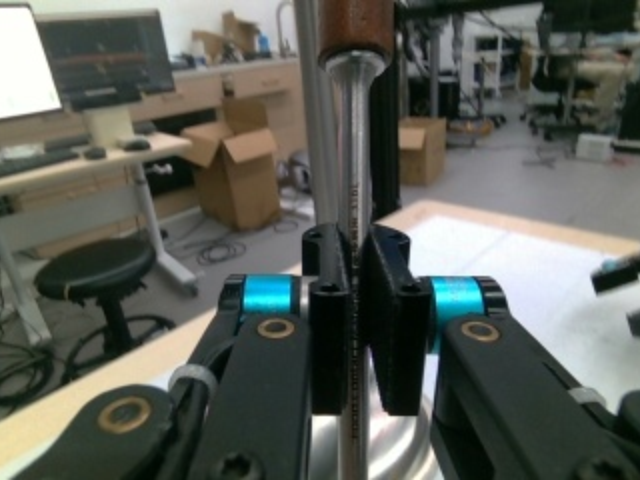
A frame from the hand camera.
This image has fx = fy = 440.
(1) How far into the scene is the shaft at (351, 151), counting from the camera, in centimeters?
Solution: 11.0 cm
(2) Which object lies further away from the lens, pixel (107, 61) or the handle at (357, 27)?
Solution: pixel (107, 61)
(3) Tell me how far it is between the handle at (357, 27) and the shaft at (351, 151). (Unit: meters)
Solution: 0.030 m
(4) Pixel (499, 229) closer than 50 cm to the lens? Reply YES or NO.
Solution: NO
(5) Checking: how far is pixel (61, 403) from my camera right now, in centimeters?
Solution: 43.1 cm
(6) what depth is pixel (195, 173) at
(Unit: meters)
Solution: 2.583 m
